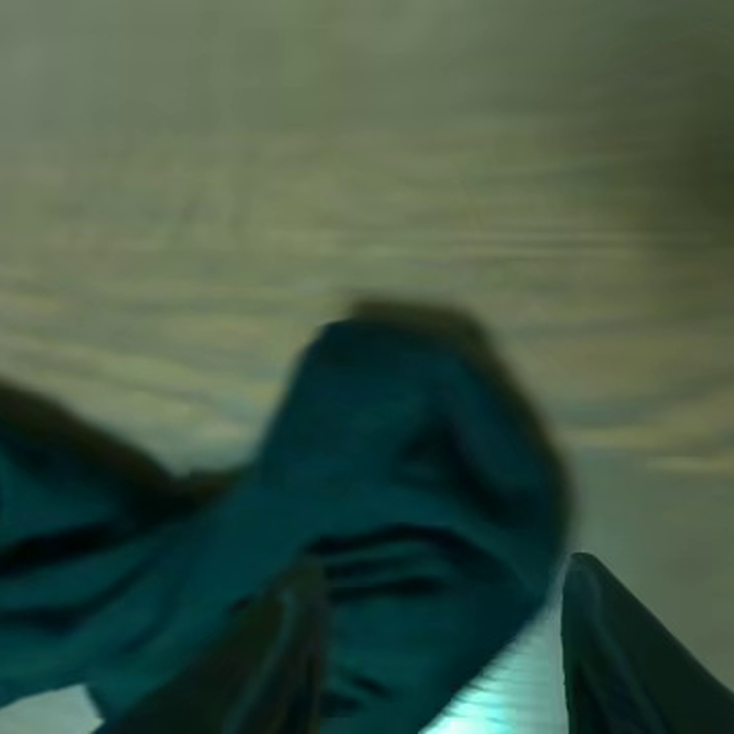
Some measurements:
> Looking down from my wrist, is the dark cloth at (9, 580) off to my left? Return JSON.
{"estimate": true}
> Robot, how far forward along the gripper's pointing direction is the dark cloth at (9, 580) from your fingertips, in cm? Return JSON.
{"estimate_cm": 14.3}
